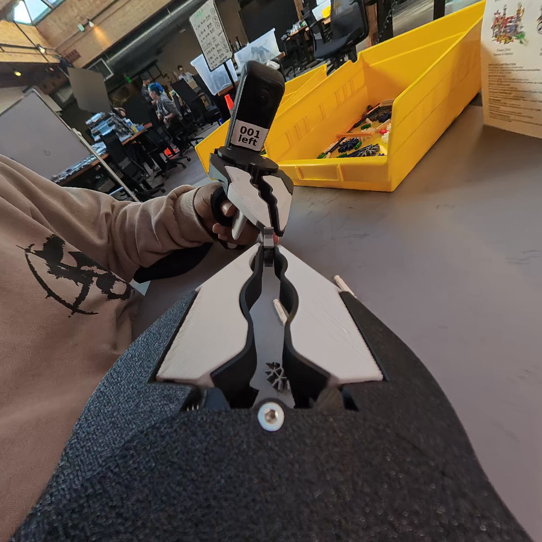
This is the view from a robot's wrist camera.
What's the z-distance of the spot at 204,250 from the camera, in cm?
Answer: 37.9 cm
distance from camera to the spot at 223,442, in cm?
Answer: 4.7 cm
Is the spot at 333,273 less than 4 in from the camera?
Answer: no
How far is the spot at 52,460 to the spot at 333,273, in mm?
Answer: 296 mm
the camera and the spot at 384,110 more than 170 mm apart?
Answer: yes
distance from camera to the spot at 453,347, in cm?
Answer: 15.3 cm
